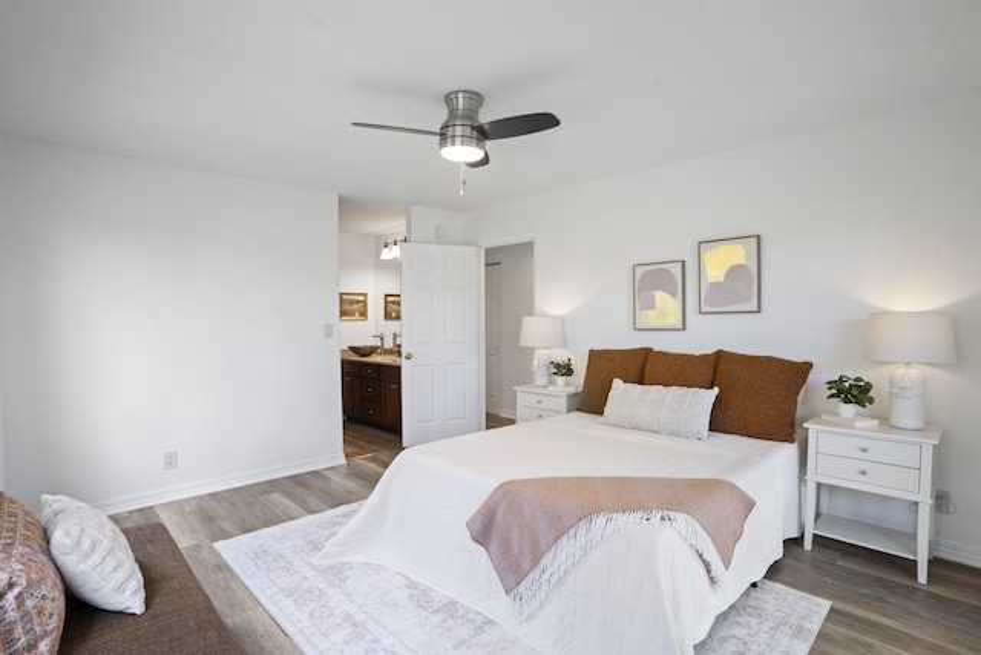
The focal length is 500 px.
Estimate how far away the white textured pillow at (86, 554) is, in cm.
140.2
